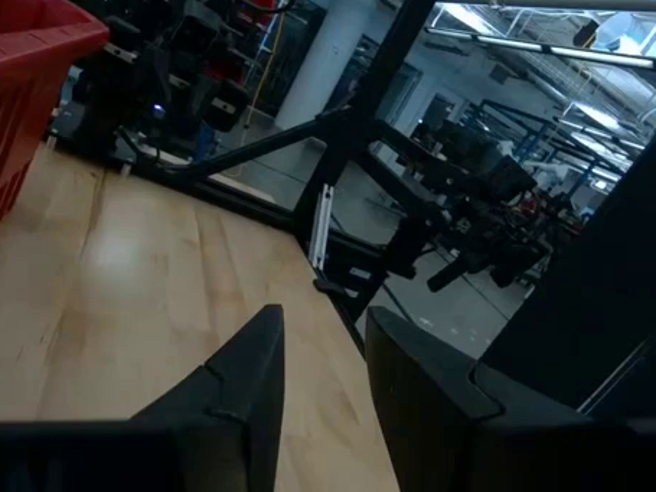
Taking the spot at (22, 286) as the reference, the spot at (232, 282) is farther away by 21.3 cm.
The spot at (330, 305) sits deeper in the scene than the spot at (84, 240), by 20.5 cm.
The vector from the spot at (84, 80) to the spot at (84, 240) has a length of 27.9 cm.
The spot at (84, 80) lies at roughly 62.5 cm from the camera.
